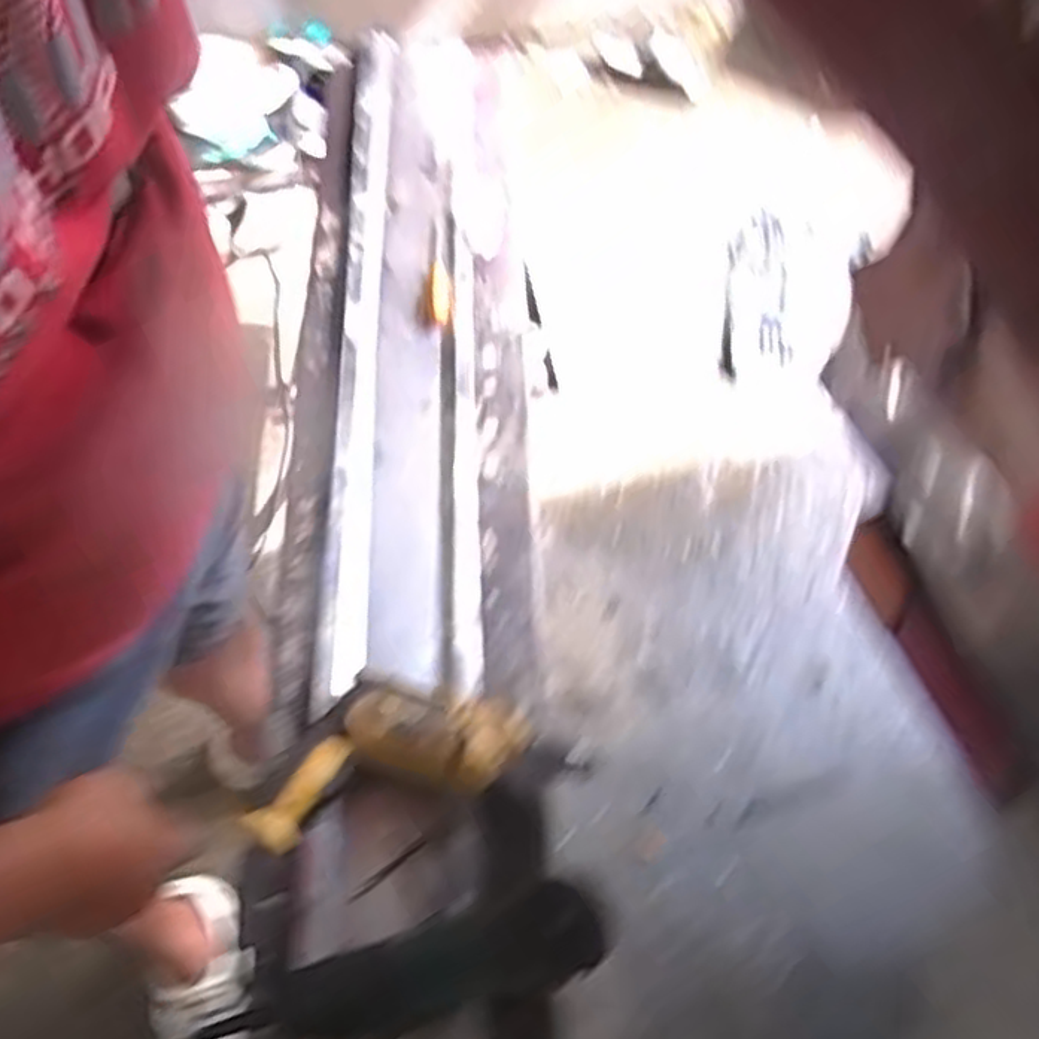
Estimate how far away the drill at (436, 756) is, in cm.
85.0
